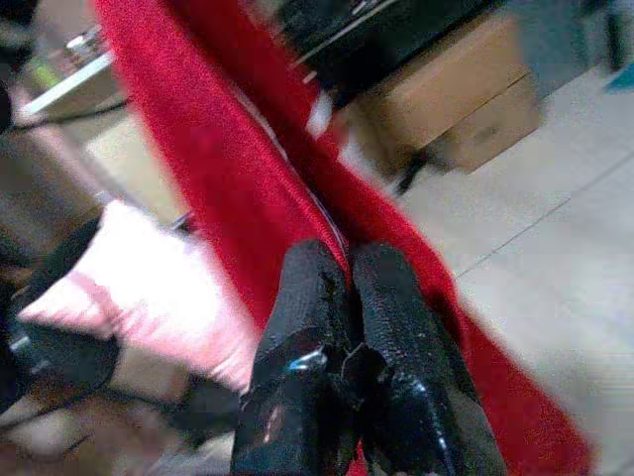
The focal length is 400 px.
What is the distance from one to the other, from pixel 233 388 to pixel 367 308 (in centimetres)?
79.6

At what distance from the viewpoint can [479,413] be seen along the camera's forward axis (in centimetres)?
5.7

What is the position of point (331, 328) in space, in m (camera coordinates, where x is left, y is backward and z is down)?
(-0.003, -0.063, 0.015)

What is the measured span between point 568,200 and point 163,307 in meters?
1.162

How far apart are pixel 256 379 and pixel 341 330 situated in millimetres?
15

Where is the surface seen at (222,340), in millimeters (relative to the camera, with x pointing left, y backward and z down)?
(164, -712, 194)

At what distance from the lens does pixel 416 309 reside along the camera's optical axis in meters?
0.065

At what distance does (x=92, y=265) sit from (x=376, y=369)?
738 mm

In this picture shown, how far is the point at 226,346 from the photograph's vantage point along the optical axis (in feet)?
2.340

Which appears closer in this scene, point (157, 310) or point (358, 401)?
point (358, 401)

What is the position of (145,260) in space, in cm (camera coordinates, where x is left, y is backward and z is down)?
(30.3, -71.3, 5.1)

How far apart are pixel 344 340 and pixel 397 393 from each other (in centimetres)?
1.1

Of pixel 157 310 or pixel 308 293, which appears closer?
pixel 308 293

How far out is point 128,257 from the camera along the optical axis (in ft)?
2.327

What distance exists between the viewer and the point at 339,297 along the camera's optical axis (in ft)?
0.234

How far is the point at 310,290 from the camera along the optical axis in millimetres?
72

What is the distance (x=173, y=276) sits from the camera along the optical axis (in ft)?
2.357

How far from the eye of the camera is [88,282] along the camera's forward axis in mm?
664

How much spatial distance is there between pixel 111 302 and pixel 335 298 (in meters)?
0.689

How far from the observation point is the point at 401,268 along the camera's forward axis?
0.074 metres
